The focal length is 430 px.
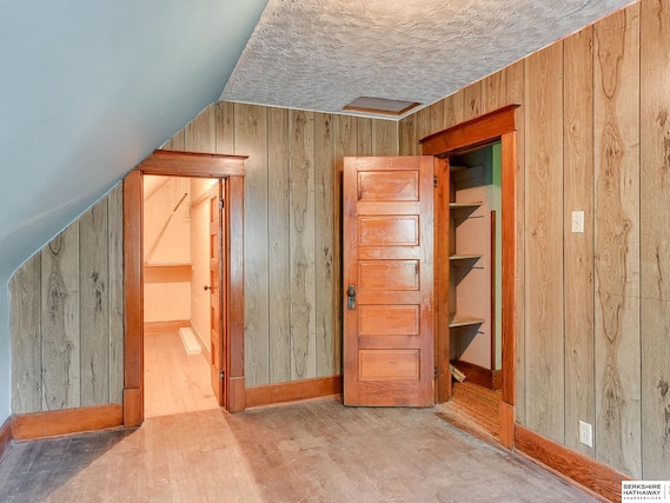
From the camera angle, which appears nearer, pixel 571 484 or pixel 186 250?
pixel 571 484

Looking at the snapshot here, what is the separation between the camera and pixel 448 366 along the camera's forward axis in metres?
3.61

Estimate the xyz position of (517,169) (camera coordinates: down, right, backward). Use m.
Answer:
(-0.51, 1.13, -2.70)

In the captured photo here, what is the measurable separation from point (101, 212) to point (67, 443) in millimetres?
1523

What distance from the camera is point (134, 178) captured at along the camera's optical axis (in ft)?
9.96

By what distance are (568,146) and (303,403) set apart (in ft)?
8.58

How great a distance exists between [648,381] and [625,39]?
5.27 feet

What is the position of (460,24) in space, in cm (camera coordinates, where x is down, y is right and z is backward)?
(-116, 64, -222)

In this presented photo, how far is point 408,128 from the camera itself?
12.4 ft

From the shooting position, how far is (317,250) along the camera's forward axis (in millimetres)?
3620

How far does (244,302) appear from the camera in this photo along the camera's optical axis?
3376 millimetres

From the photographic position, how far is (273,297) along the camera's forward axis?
348cm

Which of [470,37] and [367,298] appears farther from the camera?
[367,298]

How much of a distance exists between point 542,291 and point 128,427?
2.86 m

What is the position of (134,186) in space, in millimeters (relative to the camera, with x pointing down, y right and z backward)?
(-457, -1413, -3041)

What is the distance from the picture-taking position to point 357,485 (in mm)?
2289

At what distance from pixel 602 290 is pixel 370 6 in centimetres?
181

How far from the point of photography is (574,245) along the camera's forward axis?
2362 millimetres

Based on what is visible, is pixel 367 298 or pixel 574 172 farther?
pixel 367 298

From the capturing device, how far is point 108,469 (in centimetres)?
245

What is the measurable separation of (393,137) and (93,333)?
2863 mm

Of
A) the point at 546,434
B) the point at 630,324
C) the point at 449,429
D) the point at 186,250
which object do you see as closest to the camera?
the point at 630,324

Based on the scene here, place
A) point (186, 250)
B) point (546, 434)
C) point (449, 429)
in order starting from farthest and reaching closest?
point (186, 250)
point (449, 429)
point (546, 434)
